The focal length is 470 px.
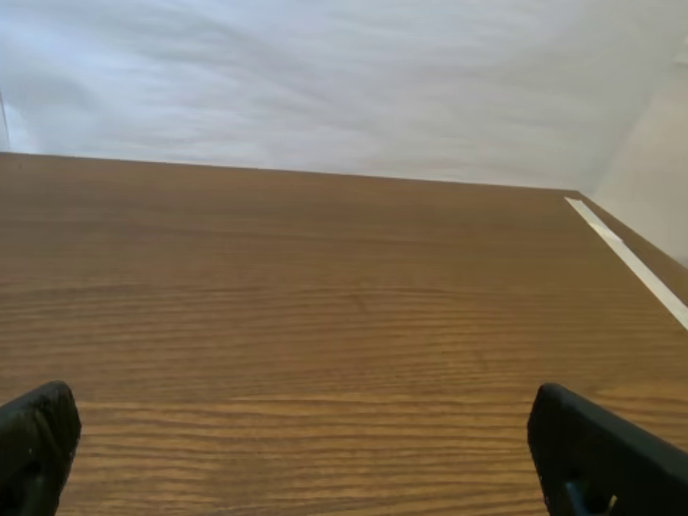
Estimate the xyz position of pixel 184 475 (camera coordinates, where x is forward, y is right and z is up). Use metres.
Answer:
(0.255, -0.090, -0.122)

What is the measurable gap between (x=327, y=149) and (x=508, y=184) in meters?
0.289

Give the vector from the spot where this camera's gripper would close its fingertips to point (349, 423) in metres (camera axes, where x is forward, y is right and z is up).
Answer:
(0.209, 0.011, -0.077)

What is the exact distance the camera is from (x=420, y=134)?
64.8 cm

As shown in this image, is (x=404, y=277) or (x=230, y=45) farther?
(x=230, y=45)

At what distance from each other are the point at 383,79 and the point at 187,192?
28.0 centimetres

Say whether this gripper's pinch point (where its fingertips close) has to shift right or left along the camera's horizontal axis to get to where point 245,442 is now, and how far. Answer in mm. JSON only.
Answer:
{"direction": "left", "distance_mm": 51}

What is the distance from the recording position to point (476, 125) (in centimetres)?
66.0

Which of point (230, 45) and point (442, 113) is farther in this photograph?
point (442, 113)

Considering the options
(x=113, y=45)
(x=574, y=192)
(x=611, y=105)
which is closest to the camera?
(x=113, y=45)

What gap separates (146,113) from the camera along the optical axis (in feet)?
1.803

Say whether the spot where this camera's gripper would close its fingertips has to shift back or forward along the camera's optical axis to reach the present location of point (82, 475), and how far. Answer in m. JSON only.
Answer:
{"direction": "forward", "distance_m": 0.143}

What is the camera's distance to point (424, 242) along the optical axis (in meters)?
0.535

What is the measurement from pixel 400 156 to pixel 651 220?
19.56 inches

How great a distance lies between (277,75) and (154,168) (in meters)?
0.190

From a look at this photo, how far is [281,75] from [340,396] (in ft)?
1.315

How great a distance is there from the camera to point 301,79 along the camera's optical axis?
56.9 centimetres

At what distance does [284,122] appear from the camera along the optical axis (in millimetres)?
595

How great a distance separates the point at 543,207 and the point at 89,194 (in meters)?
0.591

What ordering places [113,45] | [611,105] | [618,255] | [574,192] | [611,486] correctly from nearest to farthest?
[611,486], [113,45], [618,255], [611,105], [574,192]

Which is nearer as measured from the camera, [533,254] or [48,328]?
[48,328]

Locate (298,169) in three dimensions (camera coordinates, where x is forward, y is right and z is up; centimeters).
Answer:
(63.8, -6.3, 12.0)

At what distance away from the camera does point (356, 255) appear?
1.588 ft

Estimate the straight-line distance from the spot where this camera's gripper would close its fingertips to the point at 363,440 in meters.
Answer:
0.219

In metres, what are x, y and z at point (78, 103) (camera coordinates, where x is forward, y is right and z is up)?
(0.525, -0.313, 0.182)

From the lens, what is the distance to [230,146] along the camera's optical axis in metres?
0.597

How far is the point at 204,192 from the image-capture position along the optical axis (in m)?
0.538
